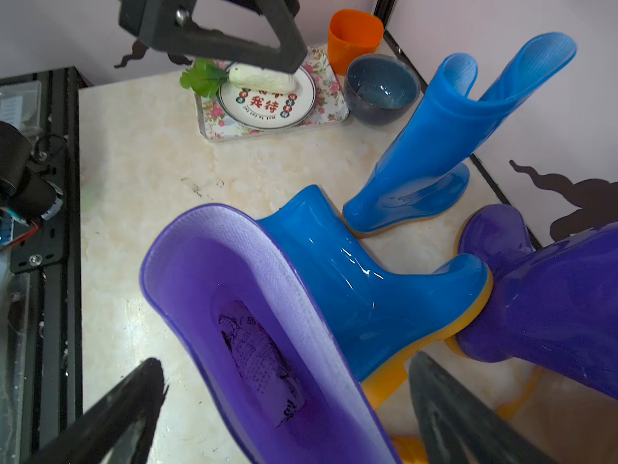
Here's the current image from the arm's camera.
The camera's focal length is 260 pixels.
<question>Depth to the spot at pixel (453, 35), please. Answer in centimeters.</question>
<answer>54.1cm</answer>
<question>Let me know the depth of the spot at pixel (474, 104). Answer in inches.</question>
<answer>7.4in</answer>
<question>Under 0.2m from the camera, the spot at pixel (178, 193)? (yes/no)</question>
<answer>No</answer>
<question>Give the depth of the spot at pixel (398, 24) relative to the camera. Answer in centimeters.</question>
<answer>64.8cm</answer>
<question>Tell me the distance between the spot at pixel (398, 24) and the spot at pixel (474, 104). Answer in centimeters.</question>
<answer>61.6cm</answer>
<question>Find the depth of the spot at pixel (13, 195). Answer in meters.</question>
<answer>0.303m</answer>
